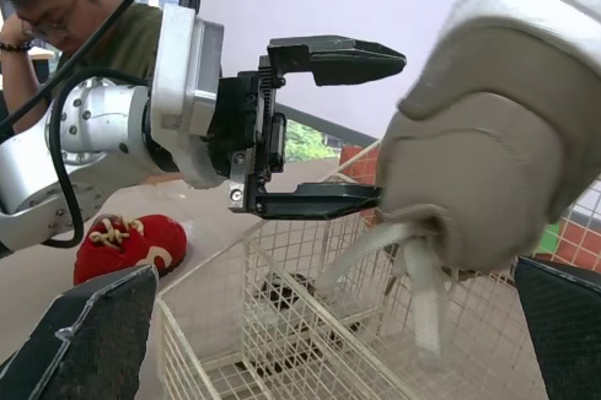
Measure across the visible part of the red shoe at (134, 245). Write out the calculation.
Actual size ≈ 10.7 cm
Edges: (77, 250), (186, 241)
Apparent size = √((186 - 77)² + (250 - 241)²) = 109 px
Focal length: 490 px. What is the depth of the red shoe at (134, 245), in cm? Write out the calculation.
Distance = focal length · actual size / apparent size = 490 · 10.7 / 109 = 48.1 cm
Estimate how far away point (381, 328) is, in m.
0.429
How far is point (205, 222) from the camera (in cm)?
58.6
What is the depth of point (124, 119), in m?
0.262
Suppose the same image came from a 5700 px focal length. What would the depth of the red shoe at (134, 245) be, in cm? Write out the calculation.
Distance = focal length · actual size / apparent size = 5700 · 10.7 / 109 = 559.5 cm
